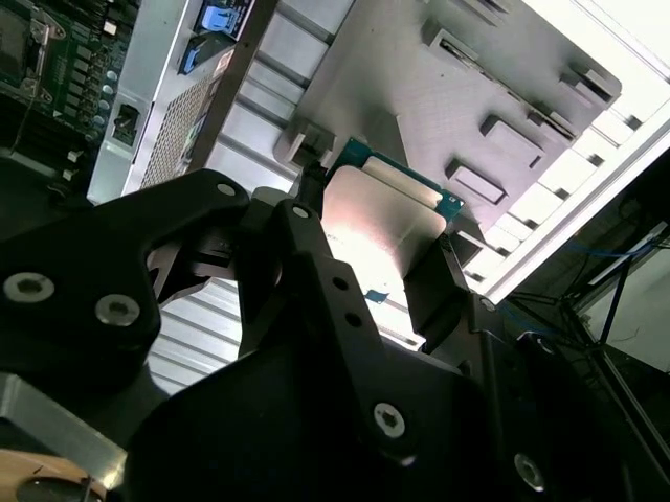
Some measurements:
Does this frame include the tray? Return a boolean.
true
